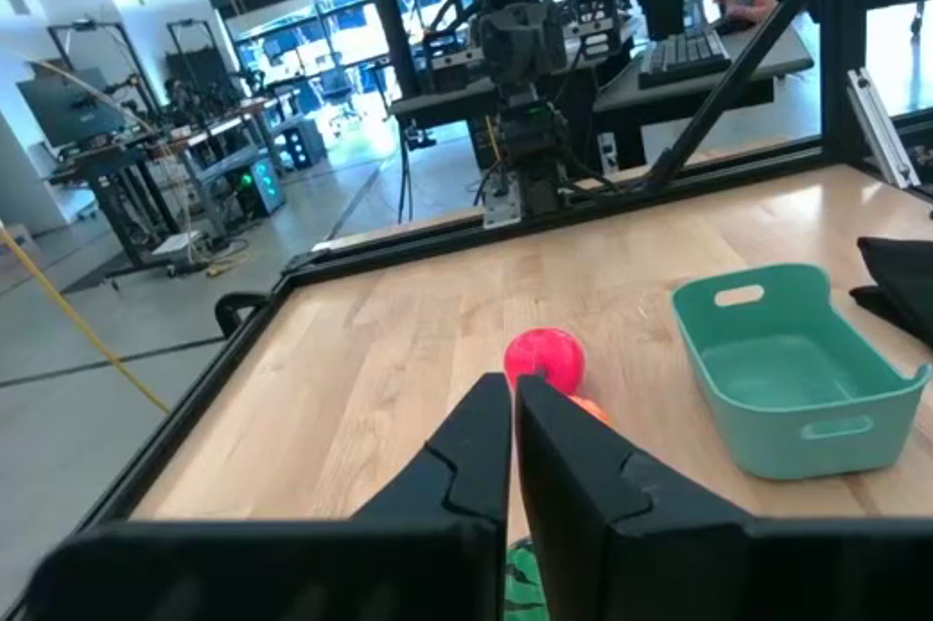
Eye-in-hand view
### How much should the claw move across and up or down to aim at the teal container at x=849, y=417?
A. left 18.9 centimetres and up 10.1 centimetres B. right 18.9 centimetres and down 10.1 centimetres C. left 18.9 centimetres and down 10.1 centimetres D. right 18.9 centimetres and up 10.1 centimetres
B

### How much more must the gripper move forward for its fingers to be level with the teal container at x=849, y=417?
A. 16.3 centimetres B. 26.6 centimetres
A

